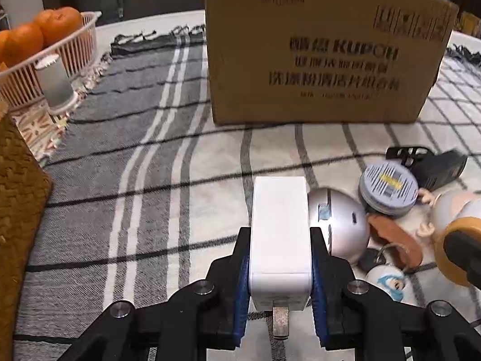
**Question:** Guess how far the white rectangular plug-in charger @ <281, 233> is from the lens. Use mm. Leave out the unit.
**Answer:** 102

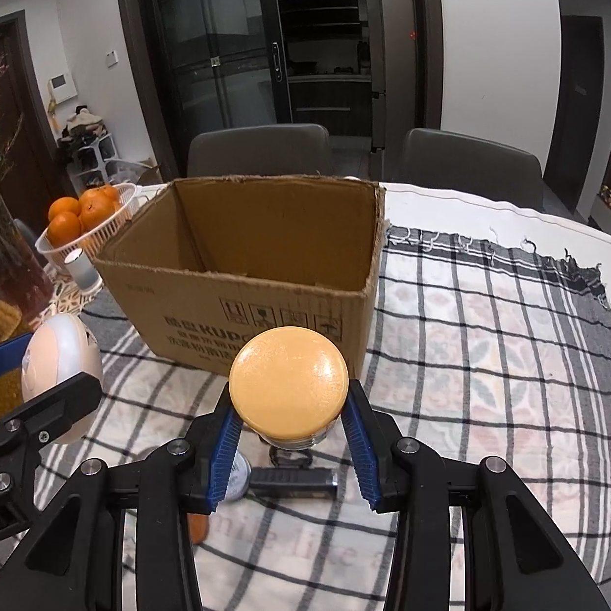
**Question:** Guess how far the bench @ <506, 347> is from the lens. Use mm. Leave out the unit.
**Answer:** 284

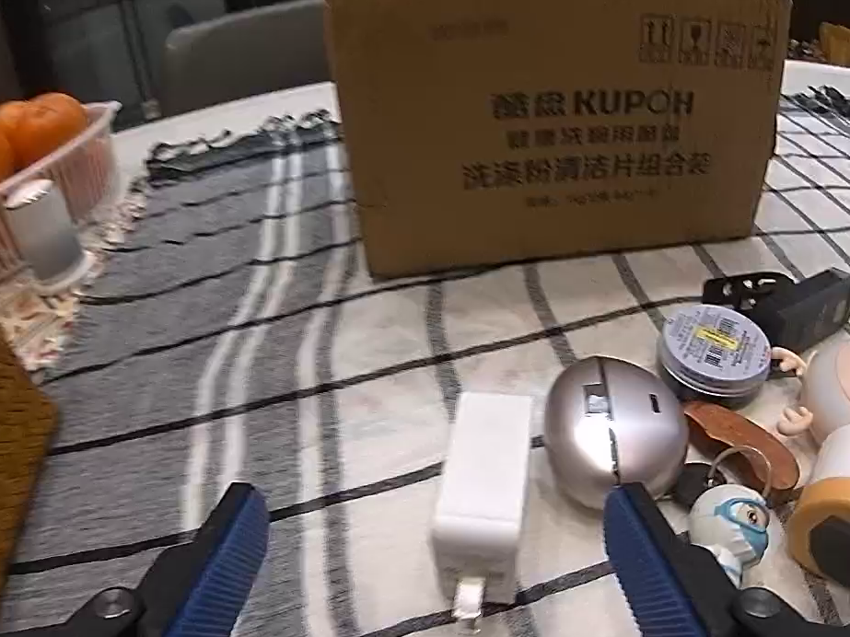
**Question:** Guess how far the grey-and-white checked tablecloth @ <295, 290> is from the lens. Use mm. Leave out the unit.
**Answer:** 296

